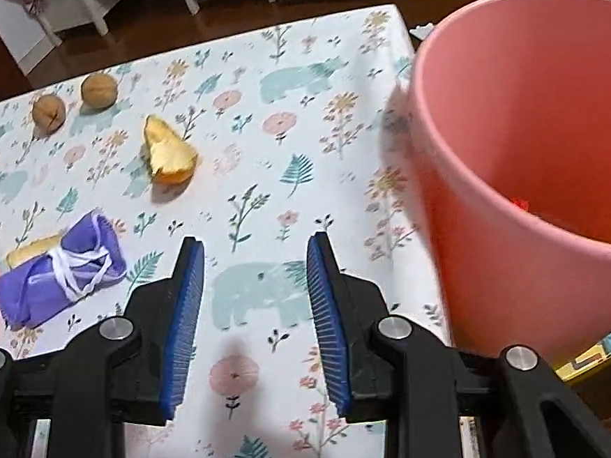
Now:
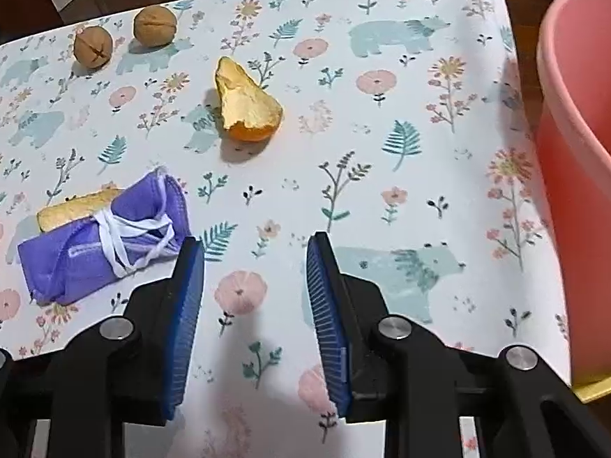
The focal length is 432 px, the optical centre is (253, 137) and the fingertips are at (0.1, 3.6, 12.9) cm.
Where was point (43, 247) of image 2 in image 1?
[11, 280]
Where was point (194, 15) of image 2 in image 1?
[133, 78]
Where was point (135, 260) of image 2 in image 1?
[83, 286]
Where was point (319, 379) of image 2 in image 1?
[226, 370]
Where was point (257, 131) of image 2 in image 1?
[175, 174]
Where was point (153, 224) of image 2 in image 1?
[93, 254]
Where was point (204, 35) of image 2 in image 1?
[141, 95]
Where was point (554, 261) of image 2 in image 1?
[424, 259]
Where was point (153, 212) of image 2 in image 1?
[92, 245]
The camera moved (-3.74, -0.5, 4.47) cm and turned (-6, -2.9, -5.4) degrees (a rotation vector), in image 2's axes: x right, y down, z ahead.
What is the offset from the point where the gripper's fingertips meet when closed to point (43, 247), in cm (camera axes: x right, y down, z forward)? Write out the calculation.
In image 1: (11, 280)
Lens distortion: too large to triangulate
Depth ≈ 19.2 cm
Right of the camera ≈ -10.5 cm
Down from the camera ≈ 5.5 cm
Offset = (right, down, depth) - fingertips = (-10.5, 5.5, 19.2) - (0.1, 3.6, 12.9) = (-10.6, 1.9, 6.3) cm
Between the fingers? no
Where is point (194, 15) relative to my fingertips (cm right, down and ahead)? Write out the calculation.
In image 1: (133, 78)
Lens distortion: too large to triangulate
Depth ≈ 34.5 cm
Right of the camera ≈ -4.9 cm
Down from the camera ≈ -10.1 cm
Offset = (right, down, depth) - fingertips = (-4.9, -10.1, 34.5) - (0.1, 3.6, 12.9) = (-5.0, -13.7, 21.6) cm
Between the fingers? no
